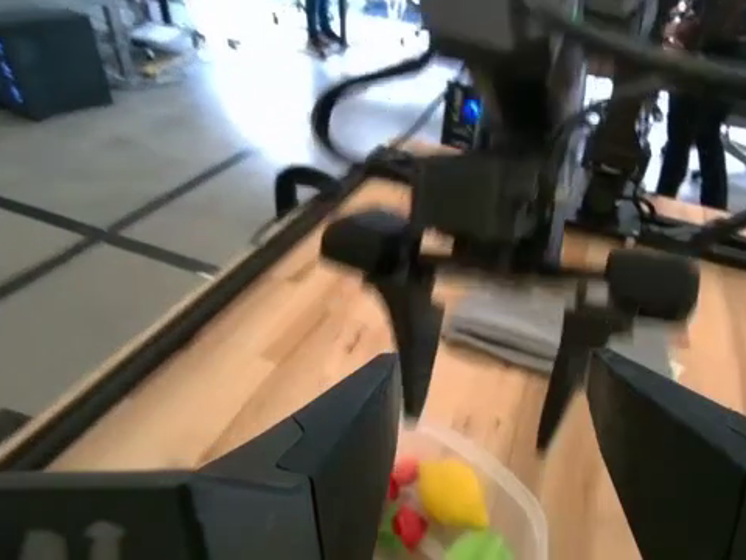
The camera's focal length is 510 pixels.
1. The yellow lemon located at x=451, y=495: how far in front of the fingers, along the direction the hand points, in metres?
0.183
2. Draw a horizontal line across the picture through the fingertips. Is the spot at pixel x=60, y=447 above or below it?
below
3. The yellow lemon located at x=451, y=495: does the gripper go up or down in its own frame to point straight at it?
down
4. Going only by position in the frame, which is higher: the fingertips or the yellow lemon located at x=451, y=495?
the fingertips
